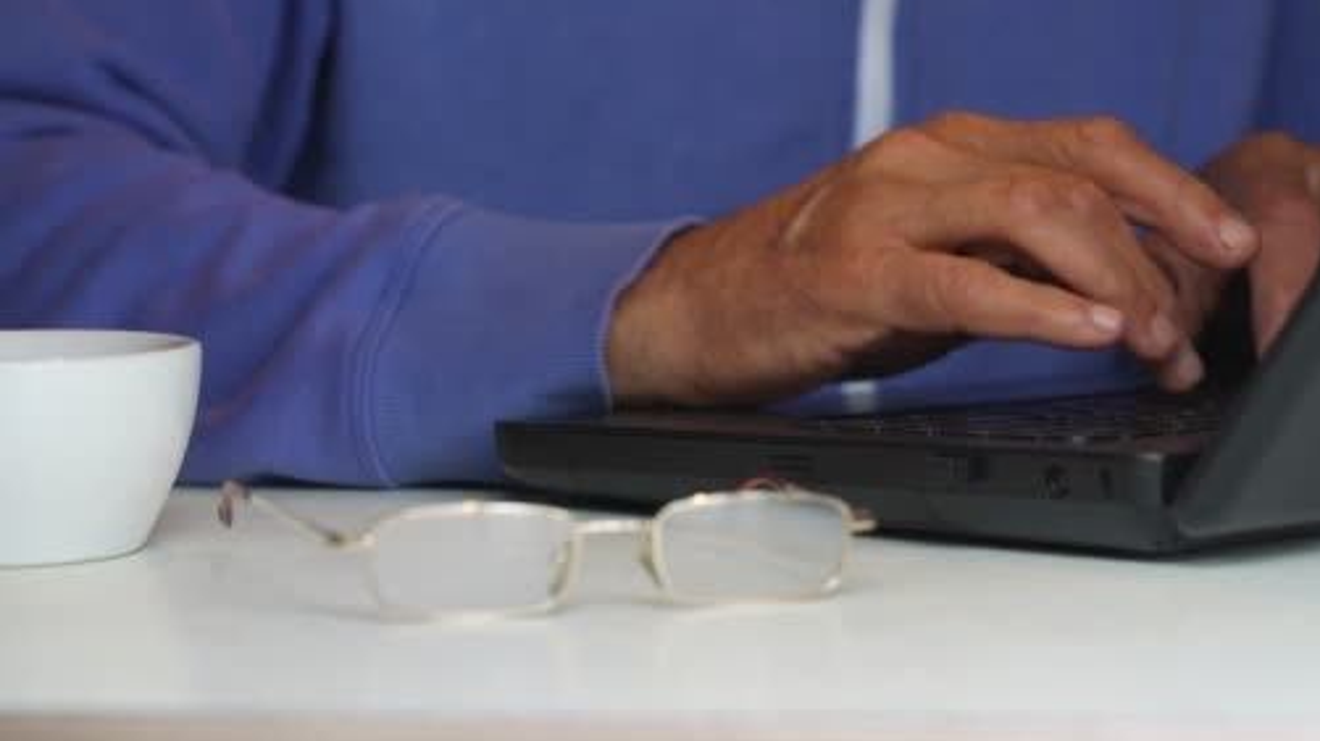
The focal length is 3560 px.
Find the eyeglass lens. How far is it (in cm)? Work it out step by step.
Location: (471, 561)
Endpoints: (374, 568), (566, 553)
Span in pixels = √((566 − 374)² + (568 − 553)²) = 193 px
Actual span ≈ 4.9 cm
Distance = focal length × actual span / span in pixels = 3560 × 4.9 / 193 = 90.4 cm
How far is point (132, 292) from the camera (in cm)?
124.8
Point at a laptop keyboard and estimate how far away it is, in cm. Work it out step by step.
Location: (1053, 421)
Endpoints: (811, 426), (1221, 411)
Span in pixels = √((1221 − 811)² + (426 − 411)²) = 410 px
Actual span ≈ 12.6 cm
Distance = focal length × actual span / span in pixels = 3560 × 12.6 / 410 = 109.4 cm
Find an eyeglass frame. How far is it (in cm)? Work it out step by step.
Location: (574, 542)
Endpoints: (227, 526), (874, 526)
Span in pixels = 874 − 227 = 647 px
Actual span ≈ 16.5 cm
Distance = focal length × actual span / span in pixels = 3560 × 16.5 / 647 = 90.8 cm
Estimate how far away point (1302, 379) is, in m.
0.920
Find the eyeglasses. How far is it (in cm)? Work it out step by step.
Location: (553, 550)
Endpoints: (227, 524), (874, 524)
Span in pixels = 874 − 227 = 647 px
Actual span ≈ 16.5 cm
Distance = focal length × actual span / span in pixels = 3560 × 16.5 / 647 = 90.8 cm
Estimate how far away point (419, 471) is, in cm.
117.8
